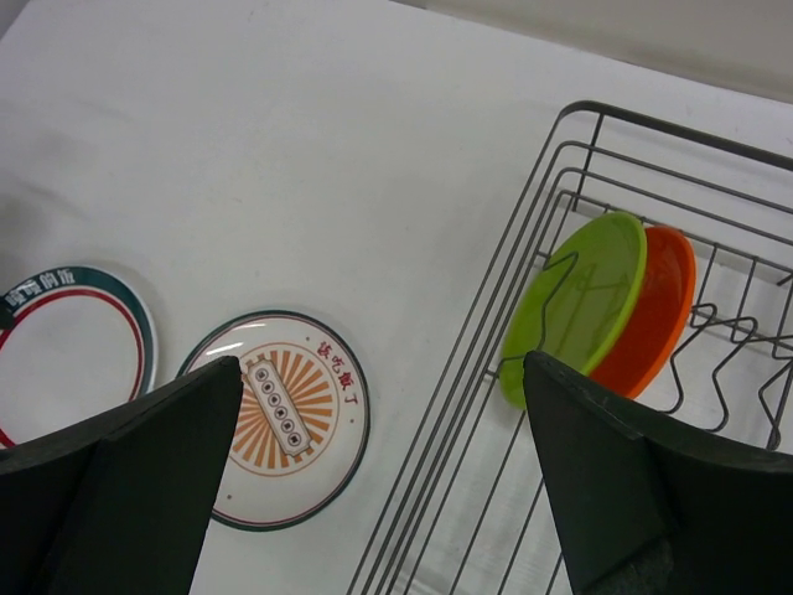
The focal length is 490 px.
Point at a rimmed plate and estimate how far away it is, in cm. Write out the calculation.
Position in the image: (299, 445)
Edge pixels: (257, 312), (305, 518)
Apparent size = √((305 - 257)² + (518 - 312)²) = 212 px
Real size ≈ 17.7 cm
Depth = focal length × real size / apparent size = 490 × 17.7 / 212 = 40.9 cm
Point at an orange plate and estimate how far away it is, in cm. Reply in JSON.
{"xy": [639, 353], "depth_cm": 27.0}
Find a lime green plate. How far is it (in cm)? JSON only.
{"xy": [587, 285], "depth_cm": 31.9}
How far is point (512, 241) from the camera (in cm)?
43.5
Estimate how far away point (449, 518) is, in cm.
38.0
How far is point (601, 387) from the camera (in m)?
0.110
